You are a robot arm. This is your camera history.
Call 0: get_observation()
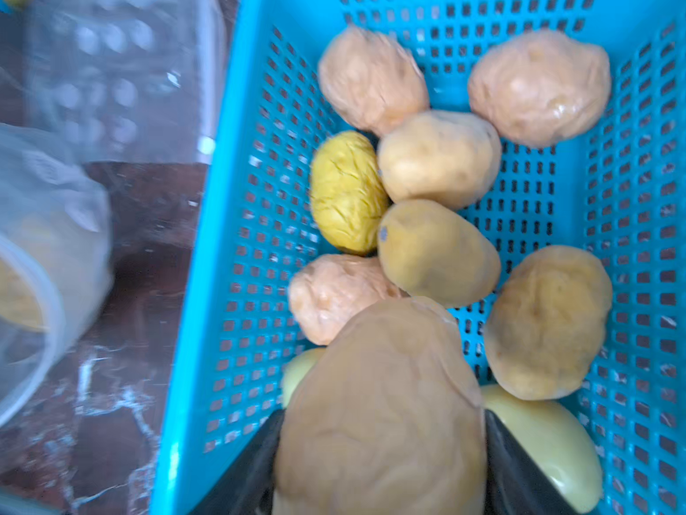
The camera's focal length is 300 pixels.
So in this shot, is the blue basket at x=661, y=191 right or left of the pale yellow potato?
right
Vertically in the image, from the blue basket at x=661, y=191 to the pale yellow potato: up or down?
down
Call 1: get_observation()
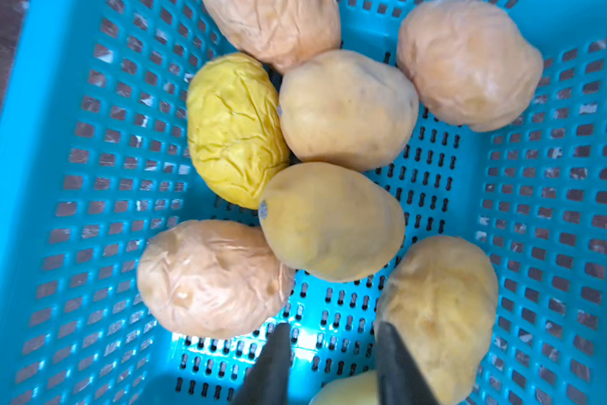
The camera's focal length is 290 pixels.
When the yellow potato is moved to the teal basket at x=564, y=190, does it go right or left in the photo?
right
